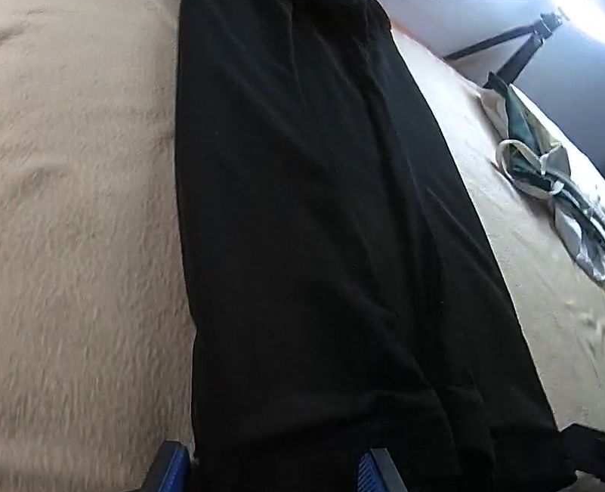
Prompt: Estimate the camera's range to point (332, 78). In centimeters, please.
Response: 30.9 cm

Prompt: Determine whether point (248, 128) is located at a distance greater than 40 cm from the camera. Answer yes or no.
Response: No

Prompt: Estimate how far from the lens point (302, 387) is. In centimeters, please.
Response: 14.1 cm

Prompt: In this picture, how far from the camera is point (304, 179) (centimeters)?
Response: 21.4 cm

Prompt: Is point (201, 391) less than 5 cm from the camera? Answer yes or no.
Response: No

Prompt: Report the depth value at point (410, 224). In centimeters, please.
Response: 24.4 cm

